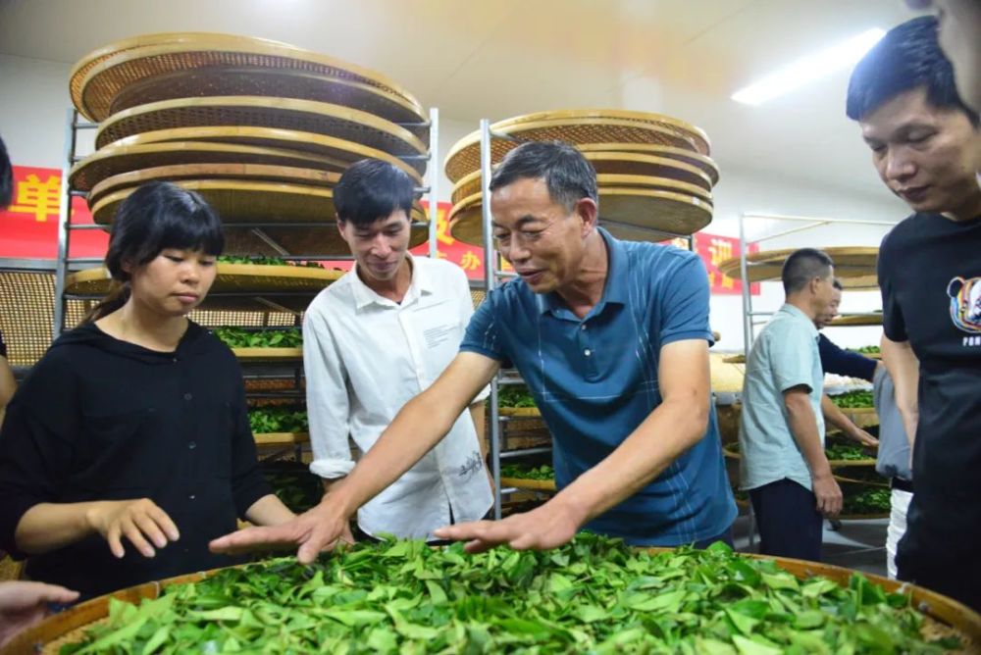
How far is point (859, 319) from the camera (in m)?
4.270
